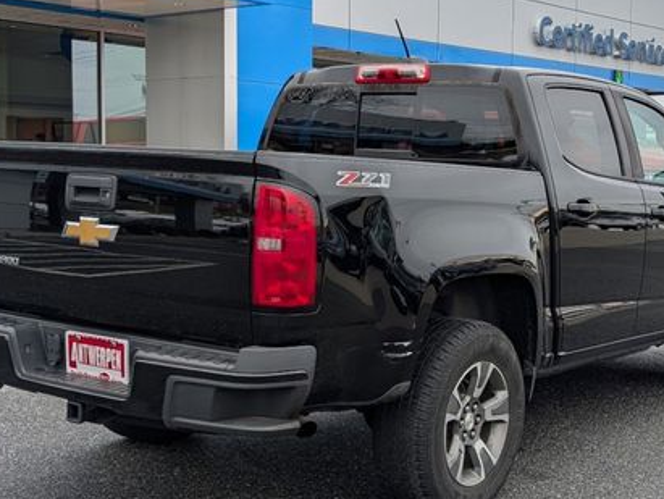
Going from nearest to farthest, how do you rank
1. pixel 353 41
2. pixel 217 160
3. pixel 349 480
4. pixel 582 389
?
pixel 217 160, pixel 349 480, pixel 582 389, pixel 353 41

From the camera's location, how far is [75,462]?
195 inches

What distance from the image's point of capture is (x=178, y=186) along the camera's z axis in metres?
3.67

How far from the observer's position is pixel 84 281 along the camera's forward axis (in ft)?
12.9

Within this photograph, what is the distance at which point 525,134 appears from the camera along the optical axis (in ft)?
15.7

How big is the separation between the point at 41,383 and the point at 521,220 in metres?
2.13

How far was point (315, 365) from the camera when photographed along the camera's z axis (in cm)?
361

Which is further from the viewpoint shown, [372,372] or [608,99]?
[608,99]

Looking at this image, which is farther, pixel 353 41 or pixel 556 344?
pixel 353 41

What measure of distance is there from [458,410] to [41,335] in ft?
5.60

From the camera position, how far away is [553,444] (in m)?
5.32

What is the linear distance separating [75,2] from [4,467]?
10573 millimetres

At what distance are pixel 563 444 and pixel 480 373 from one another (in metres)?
1.33

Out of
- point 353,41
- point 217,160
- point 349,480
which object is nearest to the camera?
point 217,160

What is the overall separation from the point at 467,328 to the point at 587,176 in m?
1.30

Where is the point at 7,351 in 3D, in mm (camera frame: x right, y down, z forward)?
(-1270, 399, 4013)

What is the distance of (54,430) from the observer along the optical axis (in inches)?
217

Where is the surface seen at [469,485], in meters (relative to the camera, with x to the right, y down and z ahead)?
(0.57, 0.98, 4.19)

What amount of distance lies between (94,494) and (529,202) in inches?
91.8

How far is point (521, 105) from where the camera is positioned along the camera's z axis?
4823mm

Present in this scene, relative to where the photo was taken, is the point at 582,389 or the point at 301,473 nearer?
the point at 301,473

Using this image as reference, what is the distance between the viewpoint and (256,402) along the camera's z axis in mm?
3515

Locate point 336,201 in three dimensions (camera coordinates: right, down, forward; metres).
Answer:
(0.02, -0.17, 3.63)
